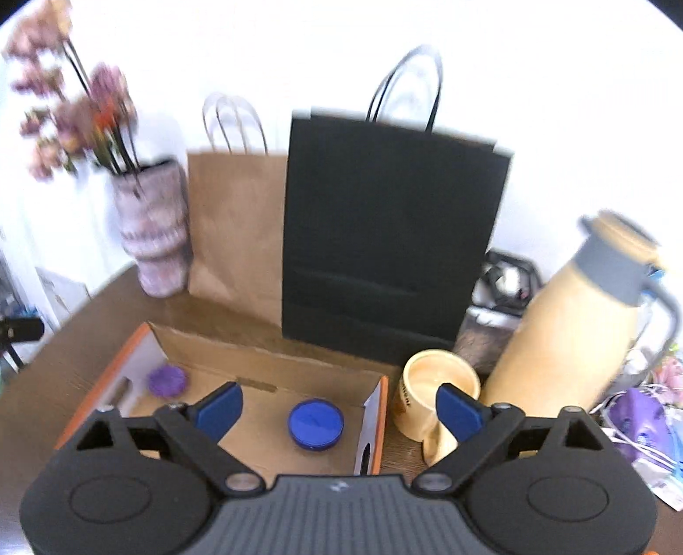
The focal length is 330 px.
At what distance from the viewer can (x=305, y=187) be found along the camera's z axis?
1.246 ft

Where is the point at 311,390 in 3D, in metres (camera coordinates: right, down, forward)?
(-0.039, 0.144, 0.401)

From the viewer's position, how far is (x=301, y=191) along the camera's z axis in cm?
38.3

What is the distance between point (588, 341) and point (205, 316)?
545 millimetres

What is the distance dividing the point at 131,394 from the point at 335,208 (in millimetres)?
359

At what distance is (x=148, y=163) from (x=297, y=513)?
1.951 ft

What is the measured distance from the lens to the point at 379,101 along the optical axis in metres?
0.388

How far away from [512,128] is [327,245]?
301mm

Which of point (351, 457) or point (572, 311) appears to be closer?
point (572, 311)

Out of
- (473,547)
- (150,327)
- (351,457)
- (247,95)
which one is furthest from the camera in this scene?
(247,95)

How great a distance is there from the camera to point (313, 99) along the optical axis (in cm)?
41.5

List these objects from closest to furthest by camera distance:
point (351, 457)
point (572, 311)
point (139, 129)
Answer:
point (572, 311)
point (351, 457)
point (139, 129)

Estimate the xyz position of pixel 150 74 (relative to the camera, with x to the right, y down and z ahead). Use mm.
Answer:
(-338, -376, 427)

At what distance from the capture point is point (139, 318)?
0.501 m

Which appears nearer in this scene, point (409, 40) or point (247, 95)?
point (409, 40)

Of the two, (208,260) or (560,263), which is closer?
(560,263)

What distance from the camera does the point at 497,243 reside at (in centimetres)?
45.6

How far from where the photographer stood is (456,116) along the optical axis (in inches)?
15.00

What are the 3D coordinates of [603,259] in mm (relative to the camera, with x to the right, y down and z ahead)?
(234, -23, 223)

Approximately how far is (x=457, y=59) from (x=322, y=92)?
7.49 inches

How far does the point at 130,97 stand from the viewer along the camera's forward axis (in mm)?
453

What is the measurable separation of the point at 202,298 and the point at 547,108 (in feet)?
2.083

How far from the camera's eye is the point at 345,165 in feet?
1.161
